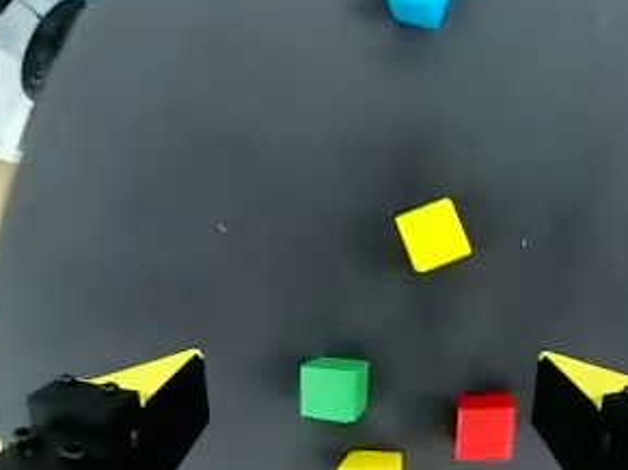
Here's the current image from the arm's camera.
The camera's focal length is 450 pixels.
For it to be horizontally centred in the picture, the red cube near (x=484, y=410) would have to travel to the left.
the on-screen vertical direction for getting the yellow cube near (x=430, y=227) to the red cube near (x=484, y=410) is down
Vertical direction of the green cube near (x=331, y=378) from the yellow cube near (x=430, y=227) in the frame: down
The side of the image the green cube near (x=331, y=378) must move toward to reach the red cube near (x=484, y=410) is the right.
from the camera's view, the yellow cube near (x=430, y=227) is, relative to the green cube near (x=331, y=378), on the right.
